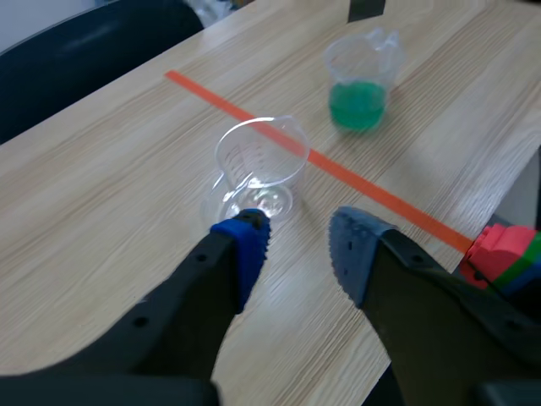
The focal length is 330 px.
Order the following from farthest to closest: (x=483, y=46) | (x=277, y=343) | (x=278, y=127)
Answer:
(x=483, y=46), (x=278, y=127), (x=277, y=343)

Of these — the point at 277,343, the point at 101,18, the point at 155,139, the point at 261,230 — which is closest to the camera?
the point at 261,230

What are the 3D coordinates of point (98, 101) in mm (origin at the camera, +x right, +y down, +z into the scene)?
(-288, -179, 542)

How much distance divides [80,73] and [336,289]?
1.832 ft

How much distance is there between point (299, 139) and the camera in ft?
1.134

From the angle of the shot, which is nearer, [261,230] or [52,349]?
[261,230]

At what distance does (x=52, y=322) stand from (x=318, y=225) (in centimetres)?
29.1

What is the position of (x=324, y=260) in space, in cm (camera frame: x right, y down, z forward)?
(5.3, 5.3, 34.5)

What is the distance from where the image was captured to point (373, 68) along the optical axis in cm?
44.6

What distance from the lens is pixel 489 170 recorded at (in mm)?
391

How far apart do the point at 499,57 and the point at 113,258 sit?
24.43 inches

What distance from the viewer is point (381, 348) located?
0.292 metres

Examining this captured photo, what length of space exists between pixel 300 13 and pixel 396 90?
0.958ft

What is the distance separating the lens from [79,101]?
0.547 meters

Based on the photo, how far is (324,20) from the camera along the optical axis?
62.3 cm

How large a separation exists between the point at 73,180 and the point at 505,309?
49.3 cm

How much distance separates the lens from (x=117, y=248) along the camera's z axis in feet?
1.232

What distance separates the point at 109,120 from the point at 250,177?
271mm

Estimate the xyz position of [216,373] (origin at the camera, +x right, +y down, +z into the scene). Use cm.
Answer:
(-5.0, 14.5, 29.2)

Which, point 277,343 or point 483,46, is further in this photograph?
point 483,46

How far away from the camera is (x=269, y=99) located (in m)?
0.504

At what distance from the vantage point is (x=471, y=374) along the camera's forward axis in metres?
0.074

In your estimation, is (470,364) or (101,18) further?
(101,18)
